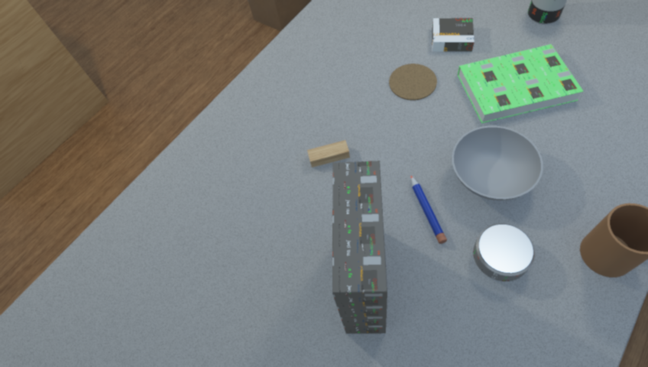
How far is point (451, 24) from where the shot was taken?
3.052 ft

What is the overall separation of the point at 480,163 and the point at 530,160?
0.081 metres

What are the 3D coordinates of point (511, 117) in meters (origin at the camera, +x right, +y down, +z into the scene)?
(0.351, -0.124, 0.829)

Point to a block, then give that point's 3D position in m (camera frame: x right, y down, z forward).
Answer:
[328, 154], at (0.009, -0.054, 0.808)

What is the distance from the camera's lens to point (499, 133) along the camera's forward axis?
2.535 ft

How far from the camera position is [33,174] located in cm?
167.9

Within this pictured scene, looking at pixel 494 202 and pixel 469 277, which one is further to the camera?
pixel 494 202

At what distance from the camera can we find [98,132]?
174.8cm

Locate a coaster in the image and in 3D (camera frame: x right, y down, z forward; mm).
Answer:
(413, 82), at (180, -204, 893)

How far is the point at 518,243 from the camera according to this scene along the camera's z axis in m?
0.672

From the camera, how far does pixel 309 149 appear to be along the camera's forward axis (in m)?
0.818

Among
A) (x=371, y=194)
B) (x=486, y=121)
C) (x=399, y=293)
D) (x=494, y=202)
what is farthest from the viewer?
(x=486, y=121)

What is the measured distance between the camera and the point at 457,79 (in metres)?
0.889

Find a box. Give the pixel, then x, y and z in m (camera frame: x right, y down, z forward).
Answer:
(452, 34), at (0.266, -0.307, 0.915)

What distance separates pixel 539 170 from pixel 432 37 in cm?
37.6

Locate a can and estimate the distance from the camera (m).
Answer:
(503, 252), 0.667 m

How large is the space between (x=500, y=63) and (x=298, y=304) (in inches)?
23.53

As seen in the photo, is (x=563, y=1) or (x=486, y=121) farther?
(x=563, y=1)

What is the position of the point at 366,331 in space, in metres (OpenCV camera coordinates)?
(0.062, 0.217, 0.650)

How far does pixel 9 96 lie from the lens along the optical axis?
149.4 centimetres

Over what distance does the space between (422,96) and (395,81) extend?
68 mm
